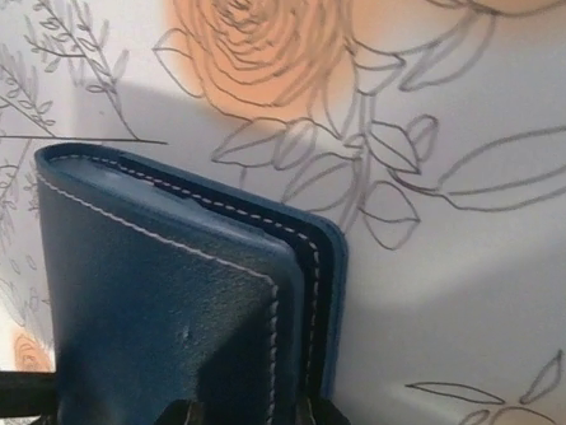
> Depth estimate for the stitched layers near (176, 293), please. No need to be exact. Don't use digits.
nine centimetres
> Depth estimate for the point at (398, 349), please. No need to be exact. Don't use digits.
eight centimetres
> Depth estimate for the point at (349, 392), please. No need to be exact. Don't use digits.
nine centimetres
> Depth estimate for the point at (193, 131), please. No need to be exact. Don't use digits.
ten centimetres
